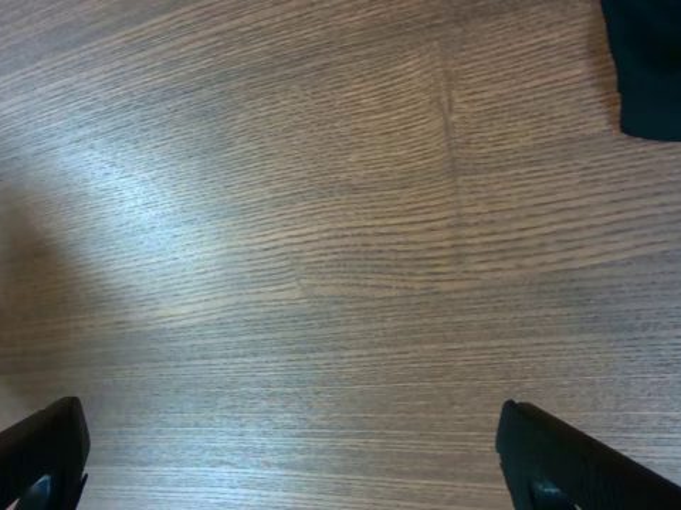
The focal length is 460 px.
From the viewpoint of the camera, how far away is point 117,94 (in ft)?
0.734

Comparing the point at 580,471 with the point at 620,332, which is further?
the point at 620,332

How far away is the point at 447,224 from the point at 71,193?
0.648ft

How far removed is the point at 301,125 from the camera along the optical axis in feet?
0.682

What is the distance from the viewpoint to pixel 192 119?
0.218 metres

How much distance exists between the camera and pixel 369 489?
23.3 cm

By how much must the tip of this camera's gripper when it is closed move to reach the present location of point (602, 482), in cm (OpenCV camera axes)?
(4.6, -0.2, -2.6)

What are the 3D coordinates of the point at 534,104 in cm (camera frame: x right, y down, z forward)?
(7.6, -6.0, 18.8)

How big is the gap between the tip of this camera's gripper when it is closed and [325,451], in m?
0.154

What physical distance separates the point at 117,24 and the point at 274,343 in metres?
0.177

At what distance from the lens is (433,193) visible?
0.202m

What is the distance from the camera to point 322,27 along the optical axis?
19.8 centimetres

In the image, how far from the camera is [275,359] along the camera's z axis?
231 millimetres

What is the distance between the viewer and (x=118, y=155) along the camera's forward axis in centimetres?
22.9

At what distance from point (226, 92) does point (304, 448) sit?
0.182 m

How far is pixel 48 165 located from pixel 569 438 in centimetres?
26.8

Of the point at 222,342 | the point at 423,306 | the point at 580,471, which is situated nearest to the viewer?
the point at 580,471

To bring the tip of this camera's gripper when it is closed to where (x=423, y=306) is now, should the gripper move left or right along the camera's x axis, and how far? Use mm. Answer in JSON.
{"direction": "right", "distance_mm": 45}

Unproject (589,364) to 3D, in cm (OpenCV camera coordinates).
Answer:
(10.4, 4.6, 20.1)

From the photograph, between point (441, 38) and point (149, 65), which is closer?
point (441, 38)

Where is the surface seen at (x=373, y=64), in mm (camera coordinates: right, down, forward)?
(14, -81, 197)

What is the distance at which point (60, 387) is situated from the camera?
0.868 feet

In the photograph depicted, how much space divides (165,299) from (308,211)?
0.306 feet

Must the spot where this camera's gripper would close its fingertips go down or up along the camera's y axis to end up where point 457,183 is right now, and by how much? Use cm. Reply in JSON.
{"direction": "up", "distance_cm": 6.5}

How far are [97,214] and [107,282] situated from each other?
0.124 feet

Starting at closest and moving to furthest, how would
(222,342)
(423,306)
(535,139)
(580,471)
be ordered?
(580,471)
(535,139)
(423,306)
(222,342)
